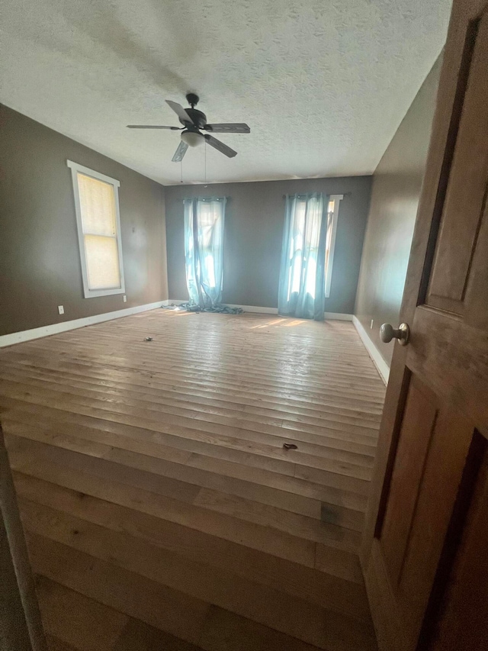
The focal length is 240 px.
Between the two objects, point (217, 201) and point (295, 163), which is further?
point (217, 201)

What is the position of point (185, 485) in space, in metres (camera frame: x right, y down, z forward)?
(-0.28, 0.77, 1.19)

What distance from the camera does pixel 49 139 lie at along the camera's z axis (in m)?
3.15

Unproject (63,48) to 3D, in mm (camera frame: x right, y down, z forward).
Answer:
(-1432, -2198, 1940)

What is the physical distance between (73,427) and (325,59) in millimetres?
3299

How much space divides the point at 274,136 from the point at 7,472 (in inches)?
155

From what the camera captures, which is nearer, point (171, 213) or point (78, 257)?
point (78, 257)

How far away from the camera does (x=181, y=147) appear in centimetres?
287

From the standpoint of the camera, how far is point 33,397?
1.85m

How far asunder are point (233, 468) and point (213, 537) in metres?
0.34

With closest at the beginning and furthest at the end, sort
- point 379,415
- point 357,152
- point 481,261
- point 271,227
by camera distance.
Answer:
point 481,261 → point 379,415 → point 357,152 → point 271,227

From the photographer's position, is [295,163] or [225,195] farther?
[225,195]

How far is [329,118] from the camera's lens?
2725 millimetres

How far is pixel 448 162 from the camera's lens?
0.56 metres

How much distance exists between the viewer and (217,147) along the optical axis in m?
2.85

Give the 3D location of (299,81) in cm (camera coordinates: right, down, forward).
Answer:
(50, -219, 219)

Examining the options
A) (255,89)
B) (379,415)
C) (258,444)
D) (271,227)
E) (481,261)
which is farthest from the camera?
(271,227)

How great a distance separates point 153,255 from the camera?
5383 mm

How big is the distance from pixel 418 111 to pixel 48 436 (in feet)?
12.4

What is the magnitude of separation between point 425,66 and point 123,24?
7.60 feet

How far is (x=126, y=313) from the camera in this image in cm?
477

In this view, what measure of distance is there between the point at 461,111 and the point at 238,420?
1.69m

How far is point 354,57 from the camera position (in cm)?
192
